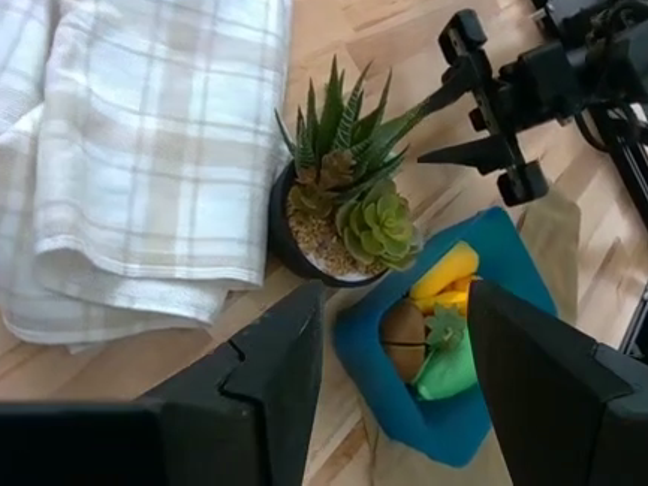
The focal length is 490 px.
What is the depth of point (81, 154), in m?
0.254
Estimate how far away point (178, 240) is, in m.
0.292
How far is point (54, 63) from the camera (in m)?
0.264
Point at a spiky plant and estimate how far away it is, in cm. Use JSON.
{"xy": [346, 141], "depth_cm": 30.0}
